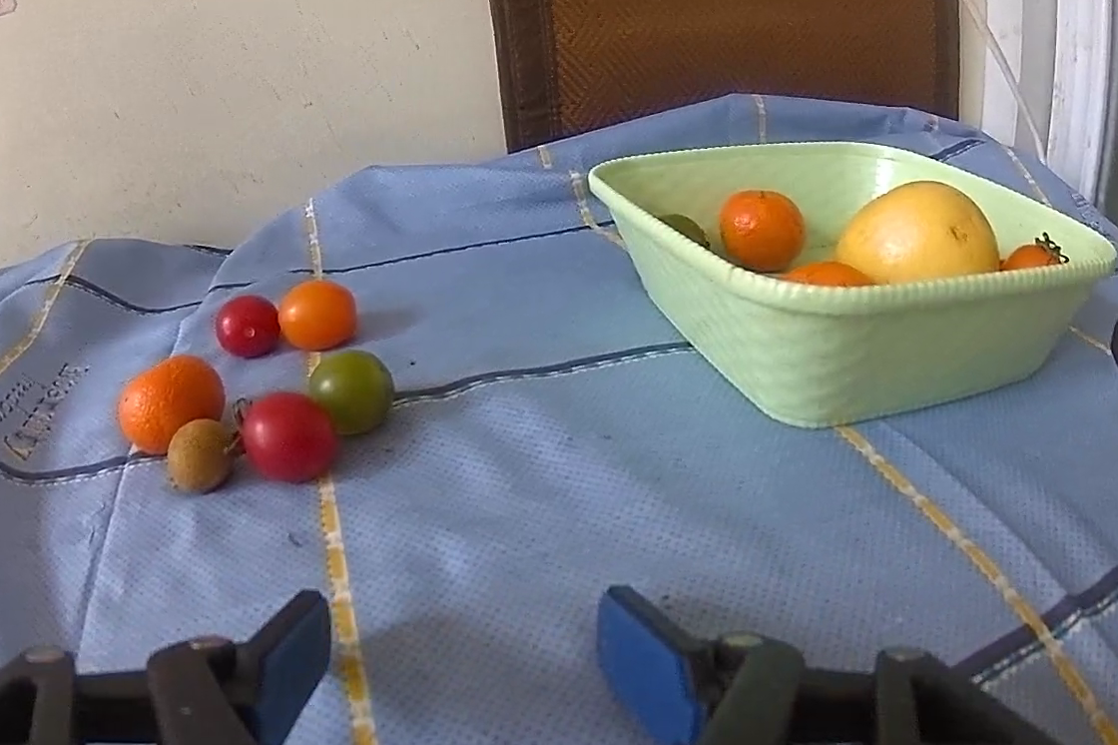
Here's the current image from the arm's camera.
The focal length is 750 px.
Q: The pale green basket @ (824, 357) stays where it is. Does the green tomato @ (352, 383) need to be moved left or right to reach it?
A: Right
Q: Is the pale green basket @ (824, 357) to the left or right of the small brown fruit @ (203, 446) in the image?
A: Right
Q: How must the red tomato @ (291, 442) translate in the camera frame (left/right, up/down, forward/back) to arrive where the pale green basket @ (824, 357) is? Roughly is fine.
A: Right 146mm, then up 23mm, then back 25mm
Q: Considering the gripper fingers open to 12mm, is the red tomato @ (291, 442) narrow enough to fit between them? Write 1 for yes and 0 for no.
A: 0
